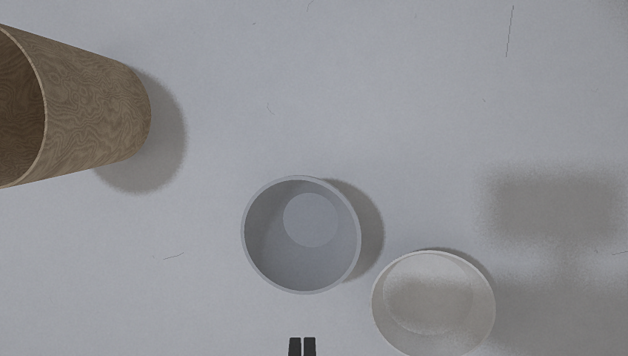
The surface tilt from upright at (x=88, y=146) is 3 degrees.
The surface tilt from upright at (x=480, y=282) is 24 degrees.
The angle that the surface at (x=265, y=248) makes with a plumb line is 23 degrees.
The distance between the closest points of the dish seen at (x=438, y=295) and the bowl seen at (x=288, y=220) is 0.023 m.
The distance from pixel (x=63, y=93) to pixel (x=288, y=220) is 0.165 m.
